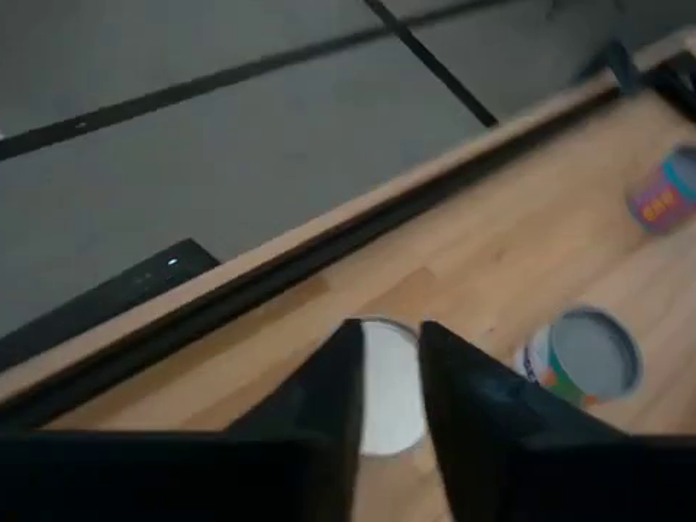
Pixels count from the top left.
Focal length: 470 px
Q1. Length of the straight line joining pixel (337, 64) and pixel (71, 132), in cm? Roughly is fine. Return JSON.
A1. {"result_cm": 94}

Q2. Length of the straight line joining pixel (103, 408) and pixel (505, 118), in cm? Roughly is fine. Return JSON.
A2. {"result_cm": 183}

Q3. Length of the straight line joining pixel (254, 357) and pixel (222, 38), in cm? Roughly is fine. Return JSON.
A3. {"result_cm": 171}

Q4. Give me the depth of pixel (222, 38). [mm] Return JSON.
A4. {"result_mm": 1731}

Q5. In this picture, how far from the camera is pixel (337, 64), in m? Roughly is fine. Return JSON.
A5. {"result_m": 1.79}

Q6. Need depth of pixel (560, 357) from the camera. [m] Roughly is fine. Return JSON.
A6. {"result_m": 0.30}

